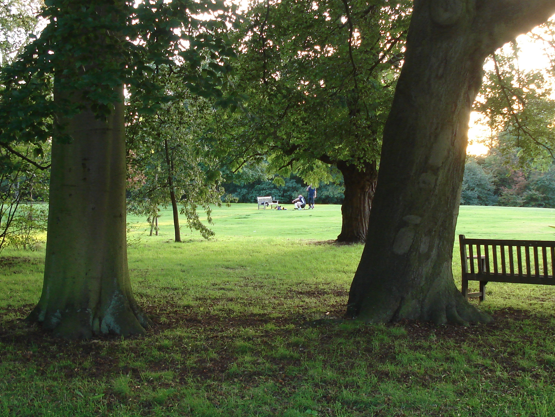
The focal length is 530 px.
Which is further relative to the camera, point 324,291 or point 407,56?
point 324,291

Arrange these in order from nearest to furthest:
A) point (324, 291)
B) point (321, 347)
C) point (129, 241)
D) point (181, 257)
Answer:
point (321, 347)
point (324, 291)
point (181, 257)
point (129, 241)

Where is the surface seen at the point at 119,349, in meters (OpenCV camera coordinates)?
(-1.64, 1.47, 5.59)

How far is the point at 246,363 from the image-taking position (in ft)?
16.7

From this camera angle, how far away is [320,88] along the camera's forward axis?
9.29 m

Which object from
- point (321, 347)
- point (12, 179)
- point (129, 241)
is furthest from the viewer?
point (129, 241)

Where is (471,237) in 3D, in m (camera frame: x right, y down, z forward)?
(7.88, 1.17, 21.45)

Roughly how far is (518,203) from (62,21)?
56081 mm

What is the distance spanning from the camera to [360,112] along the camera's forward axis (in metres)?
9.53

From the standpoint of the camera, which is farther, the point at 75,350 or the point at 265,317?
the point at 265,317

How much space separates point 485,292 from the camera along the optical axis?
376 inches

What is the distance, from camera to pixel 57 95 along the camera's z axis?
595cm

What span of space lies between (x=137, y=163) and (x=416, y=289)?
6.01m

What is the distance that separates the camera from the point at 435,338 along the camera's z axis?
579 cm

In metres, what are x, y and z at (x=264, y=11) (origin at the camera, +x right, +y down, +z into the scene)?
(-0.22, -3.34, 9.11)

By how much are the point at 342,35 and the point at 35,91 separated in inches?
223

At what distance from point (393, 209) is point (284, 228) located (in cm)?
2052

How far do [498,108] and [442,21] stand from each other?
4492 mm

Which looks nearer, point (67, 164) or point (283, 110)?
point (67, 164)

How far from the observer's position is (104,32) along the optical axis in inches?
190

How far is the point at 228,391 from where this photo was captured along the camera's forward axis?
4367mm

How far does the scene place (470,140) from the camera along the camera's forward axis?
13.7 metres

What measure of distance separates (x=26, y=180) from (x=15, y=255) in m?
2.97
